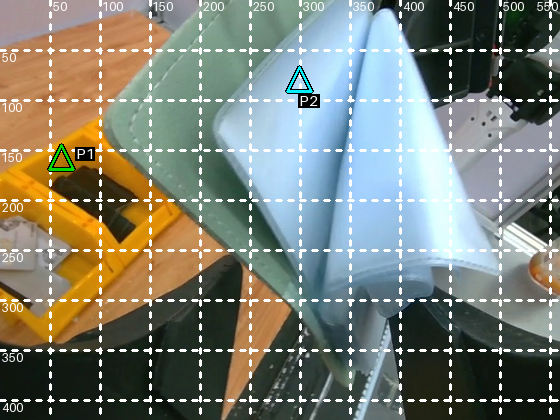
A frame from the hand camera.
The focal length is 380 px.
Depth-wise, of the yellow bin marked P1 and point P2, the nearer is point P2.
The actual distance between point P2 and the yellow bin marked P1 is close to 22 in.
